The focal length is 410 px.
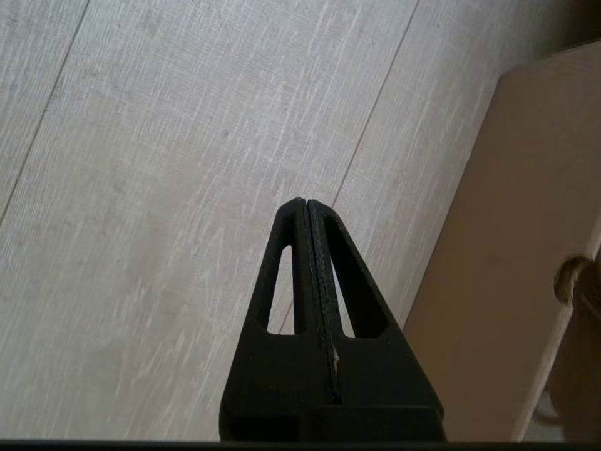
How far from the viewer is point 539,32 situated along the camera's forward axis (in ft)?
1.104

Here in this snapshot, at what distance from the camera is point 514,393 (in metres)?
0.250

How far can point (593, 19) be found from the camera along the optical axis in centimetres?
35.1

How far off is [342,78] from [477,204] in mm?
137

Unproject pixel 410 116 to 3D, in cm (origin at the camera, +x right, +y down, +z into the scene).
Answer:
(8.2, -8.2, 31.2)

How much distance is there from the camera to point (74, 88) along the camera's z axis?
0.245 m

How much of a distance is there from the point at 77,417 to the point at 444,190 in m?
0.315

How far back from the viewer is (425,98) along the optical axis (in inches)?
12.37

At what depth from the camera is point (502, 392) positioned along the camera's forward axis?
255 millimetres

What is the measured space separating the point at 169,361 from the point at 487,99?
0.312 metres

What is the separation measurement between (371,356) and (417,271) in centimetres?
26.3

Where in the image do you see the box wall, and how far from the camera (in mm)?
(527, 250), 271 mm

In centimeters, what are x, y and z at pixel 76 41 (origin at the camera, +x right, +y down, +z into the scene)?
(-13.9, -11.4, 24.2)

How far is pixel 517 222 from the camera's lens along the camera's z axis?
0.928 ft

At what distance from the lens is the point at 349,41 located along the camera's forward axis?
29.4 centimetres
